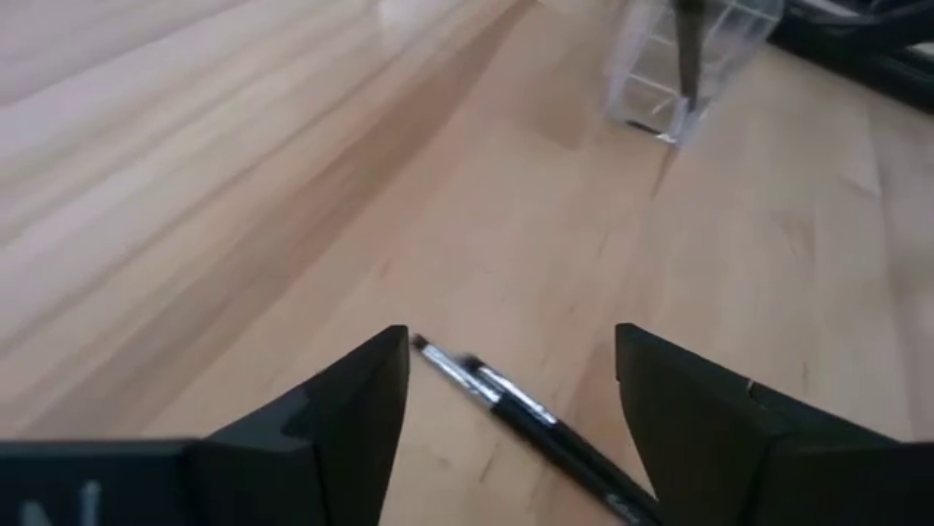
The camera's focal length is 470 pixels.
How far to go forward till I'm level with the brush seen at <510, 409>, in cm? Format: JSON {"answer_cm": 3.9}
